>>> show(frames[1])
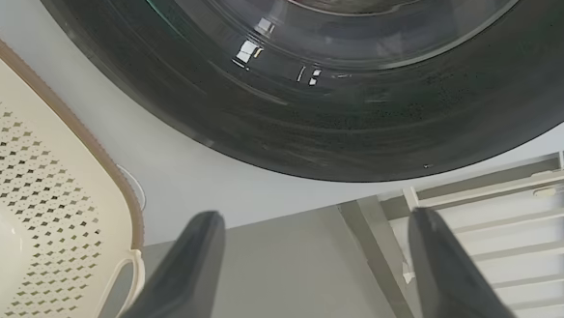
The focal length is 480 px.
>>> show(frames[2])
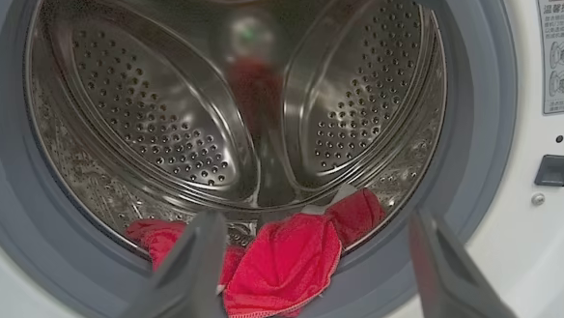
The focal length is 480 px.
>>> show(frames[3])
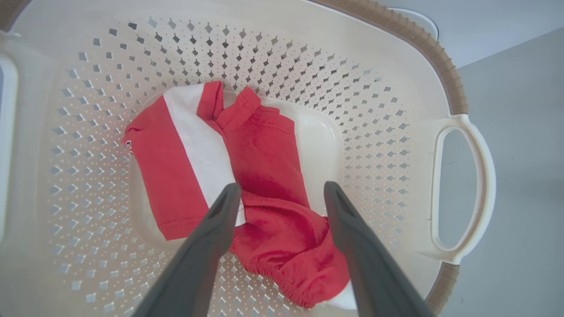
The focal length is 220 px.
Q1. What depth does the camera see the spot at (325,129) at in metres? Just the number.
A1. 0.237

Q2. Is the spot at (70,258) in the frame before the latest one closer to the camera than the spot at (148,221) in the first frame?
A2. yes

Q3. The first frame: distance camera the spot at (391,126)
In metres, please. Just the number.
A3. 0.377

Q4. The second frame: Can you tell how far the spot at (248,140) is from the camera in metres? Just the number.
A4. 0.626

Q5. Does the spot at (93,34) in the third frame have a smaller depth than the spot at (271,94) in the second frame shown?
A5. yes

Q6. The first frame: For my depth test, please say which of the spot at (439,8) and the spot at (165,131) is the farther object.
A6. spot at (165,131)

